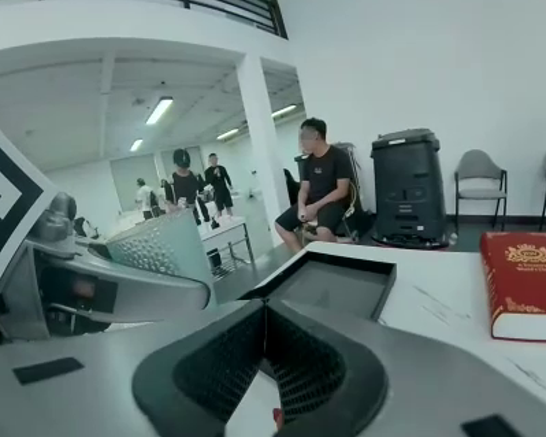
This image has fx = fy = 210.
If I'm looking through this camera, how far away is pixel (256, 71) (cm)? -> 208.8 centimeters
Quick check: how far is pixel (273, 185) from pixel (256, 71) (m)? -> 1.390 meters
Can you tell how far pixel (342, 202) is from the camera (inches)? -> 62.8 inches
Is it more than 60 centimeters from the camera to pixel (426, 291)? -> no
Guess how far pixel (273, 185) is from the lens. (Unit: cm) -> 242.3 centimeters
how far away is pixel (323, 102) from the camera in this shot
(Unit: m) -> 2.553 meters
